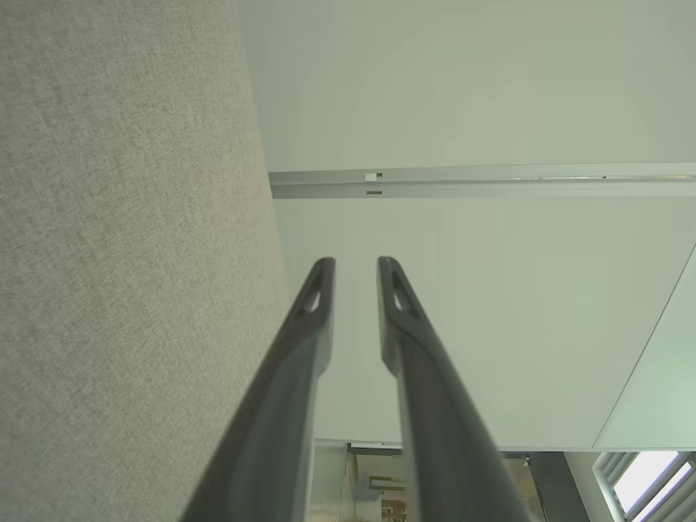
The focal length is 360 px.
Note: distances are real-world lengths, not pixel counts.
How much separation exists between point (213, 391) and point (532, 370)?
905mm

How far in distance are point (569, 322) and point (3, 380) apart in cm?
97.1

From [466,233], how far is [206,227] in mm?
618

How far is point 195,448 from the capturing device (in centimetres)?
25.4

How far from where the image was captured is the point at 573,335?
0.856 meters

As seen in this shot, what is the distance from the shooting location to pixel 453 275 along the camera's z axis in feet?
2.715

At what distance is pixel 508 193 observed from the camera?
2.312ft

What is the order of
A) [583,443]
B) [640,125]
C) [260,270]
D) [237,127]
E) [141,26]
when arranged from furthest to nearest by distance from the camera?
[583,443]
[640,125]
[260,270]
[237,127]
[141,26]

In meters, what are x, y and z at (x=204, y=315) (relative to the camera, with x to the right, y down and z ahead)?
(-0.107, 0.040, 0.263)

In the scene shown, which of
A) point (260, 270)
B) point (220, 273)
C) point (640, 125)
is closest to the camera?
point (220, 273)

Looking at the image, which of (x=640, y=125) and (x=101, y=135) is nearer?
(x=101, y=135)

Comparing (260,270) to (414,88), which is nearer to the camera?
(260,270)

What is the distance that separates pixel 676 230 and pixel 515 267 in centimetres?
30.8

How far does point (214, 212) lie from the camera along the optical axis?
27.7 cm

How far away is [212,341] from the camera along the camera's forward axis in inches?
10.81

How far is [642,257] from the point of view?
72.5 centimetres

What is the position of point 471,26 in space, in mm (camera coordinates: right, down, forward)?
(208, -394, 577)

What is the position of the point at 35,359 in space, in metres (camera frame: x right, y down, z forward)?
(-0.128, 0.041, 0.140)

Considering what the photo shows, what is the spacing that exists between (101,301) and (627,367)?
111.7 centimetres

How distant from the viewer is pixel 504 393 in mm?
1005

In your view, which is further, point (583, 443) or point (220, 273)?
point (583, 443)

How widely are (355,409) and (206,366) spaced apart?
0.984 m

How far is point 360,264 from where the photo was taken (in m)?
0.857
